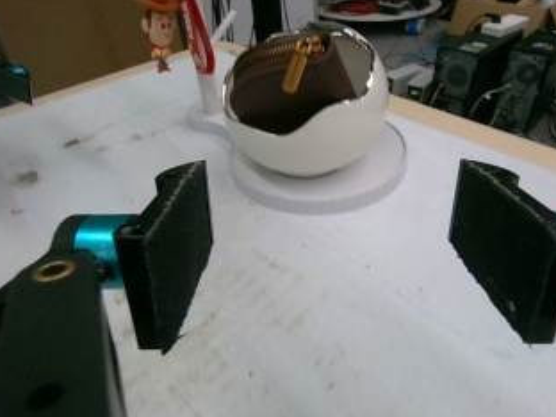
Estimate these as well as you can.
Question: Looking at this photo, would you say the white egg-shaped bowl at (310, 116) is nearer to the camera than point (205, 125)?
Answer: yes

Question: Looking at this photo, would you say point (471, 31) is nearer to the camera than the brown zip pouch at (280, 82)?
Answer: no

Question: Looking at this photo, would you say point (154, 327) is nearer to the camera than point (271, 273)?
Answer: yes

